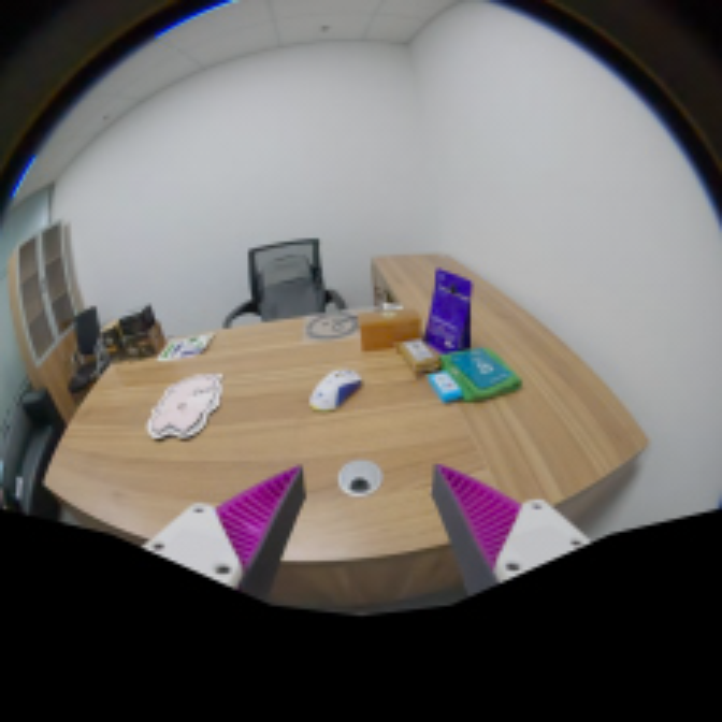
quick q: the spot at pixel x=323, y=572 farther from cam than the spot at pixel x=178, y=249? (Y/N)
N
the depth at the spot at pixel x=182, y=494? (in m) Leave out the unit.
0.366
The spot at pixel x=253, y=272 farther than the spot at pixel x=420, y=446 by? (in m) Leave out the unit.
1.022
Any idea how far the spot at pixel x=182, y=494 is from the spot at pixel x=165, y=446? (in m) Leave out the unit.
0.142
Along the viewing direction, how far away is the spot at pixel x=291, y=401? (in m) Leave out the unit.
0.563
Depth to the spot at pixel x=165, y=446, please. (in m) Leave out the unit.
0.456
